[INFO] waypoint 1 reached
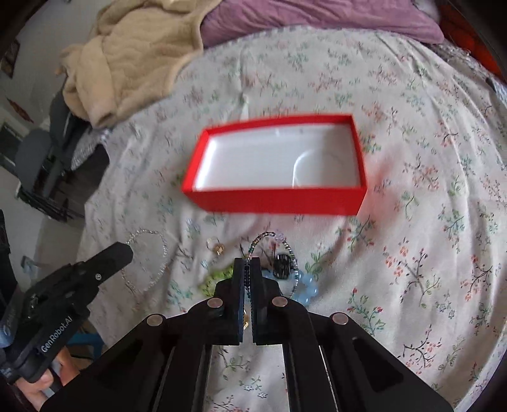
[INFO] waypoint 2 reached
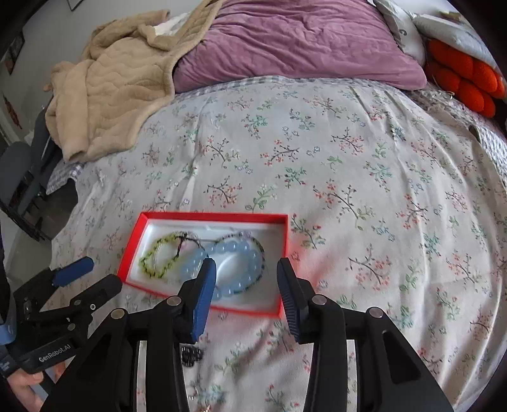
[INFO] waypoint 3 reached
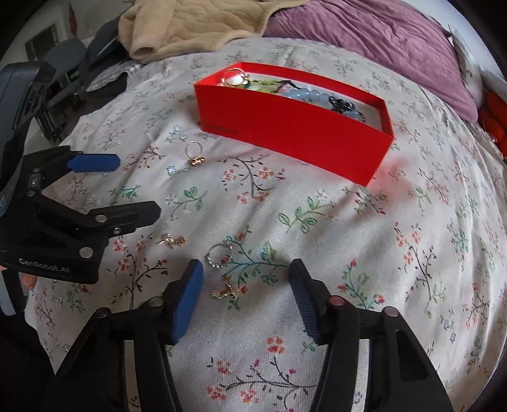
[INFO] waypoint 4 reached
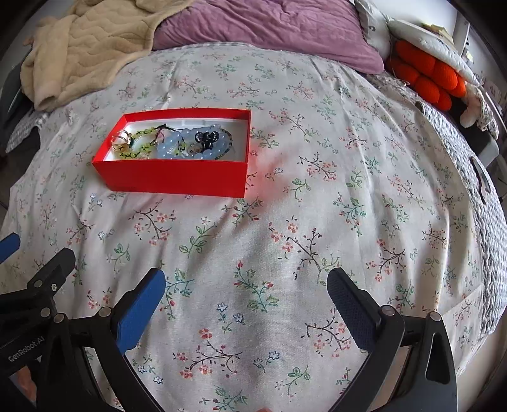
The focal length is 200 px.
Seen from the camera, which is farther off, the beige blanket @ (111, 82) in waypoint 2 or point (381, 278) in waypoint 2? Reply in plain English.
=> I'd go with the beige blanket @ (111, 82) in waypoint 2.
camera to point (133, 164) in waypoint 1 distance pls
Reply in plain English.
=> Roughly 39.9 cm from the viewpoint.
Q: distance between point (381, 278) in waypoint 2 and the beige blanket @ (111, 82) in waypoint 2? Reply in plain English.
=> ~93.9 cm
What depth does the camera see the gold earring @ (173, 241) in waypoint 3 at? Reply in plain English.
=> The depth is 13.0 cm.
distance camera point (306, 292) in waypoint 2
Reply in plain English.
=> Close to 8.3 cm.
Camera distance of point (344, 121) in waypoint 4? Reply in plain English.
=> It's 28.9 cm away.
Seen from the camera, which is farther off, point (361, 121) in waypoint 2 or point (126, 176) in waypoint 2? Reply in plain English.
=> Point (126, 176) in waypoint 2, by depth.
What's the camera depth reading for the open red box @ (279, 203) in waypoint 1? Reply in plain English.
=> I'd say 18.6 cm.
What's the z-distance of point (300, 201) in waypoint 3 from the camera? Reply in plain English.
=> 14.3 cm, roughly.
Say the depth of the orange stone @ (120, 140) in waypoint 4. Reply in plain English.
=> 20.1 cm or so.
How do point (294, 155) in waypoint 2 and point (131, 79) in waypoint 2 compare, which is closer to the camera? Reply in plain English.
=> Point (294, 155) in waypoint 2 is the nearer one.
